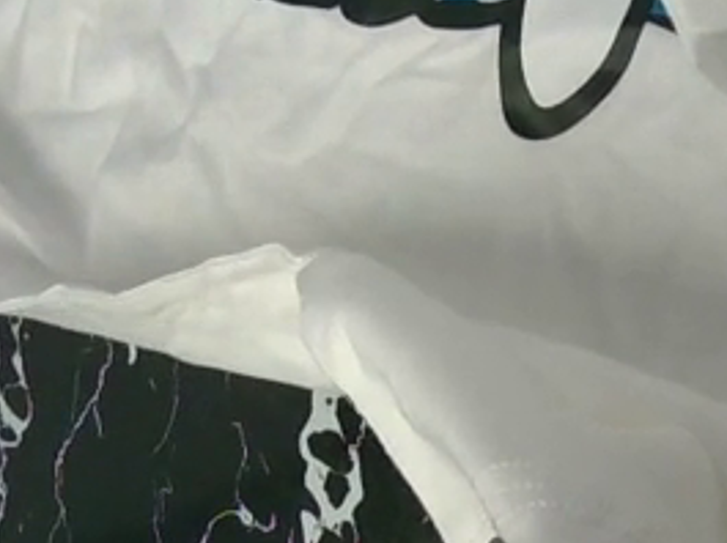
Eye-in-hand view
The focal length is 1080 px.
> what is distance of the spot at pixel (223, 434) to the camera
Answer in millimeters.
330 mm
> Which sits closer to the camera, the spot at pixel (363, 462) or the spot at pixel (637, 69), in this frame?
the spot at pixel (637, 69)
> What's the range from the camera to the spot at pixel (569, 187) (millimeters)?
243 mm
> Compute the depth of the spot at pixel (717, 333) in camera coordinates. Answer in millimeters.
218 mm
